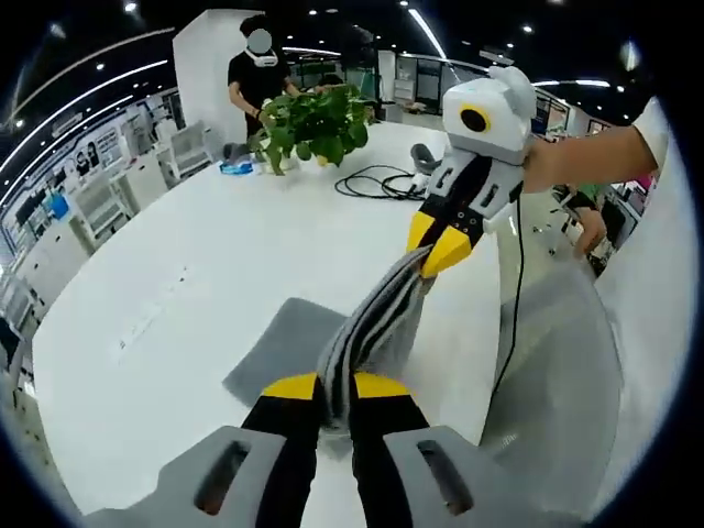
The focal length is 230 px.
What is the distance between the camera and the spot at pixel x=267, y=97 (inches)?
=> roughly 45.4 in
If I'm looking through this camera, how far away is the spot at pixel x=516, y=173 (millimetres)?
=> roughly 154 mm
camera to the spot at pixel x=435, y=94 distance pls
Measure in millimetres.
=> roughly 4828 mm
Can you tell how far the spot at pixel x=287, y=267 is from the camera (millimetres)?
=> roughly 430 mm
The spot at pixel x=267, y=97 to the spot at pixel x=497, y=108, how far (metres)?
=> roughly 1.554 m
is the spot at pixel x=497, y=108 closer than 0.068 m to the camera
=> no
